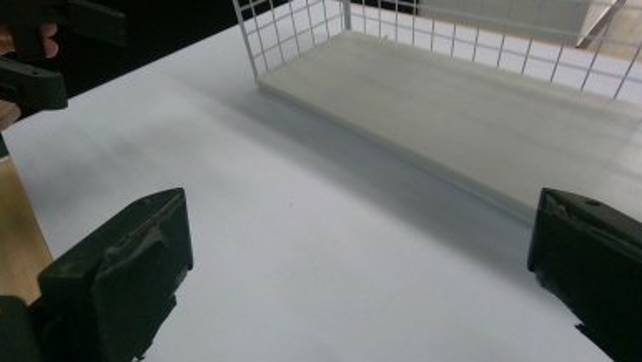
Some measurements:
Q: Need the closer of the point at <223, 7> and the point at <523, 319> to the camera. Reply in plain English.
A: Looks like the point at <523, 319>.
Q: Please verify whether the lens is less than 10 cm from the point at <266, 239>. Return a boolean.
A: False
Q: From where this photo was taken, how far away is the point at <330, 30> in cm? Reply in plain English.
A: The depth is 50.5 cm.
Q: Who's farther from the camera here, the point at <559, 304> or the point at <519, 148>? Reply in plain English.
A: It's the point at <519, 148>.
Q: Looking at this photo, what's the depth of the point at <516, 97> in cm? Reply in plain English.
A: The depth is 31.4 cm.
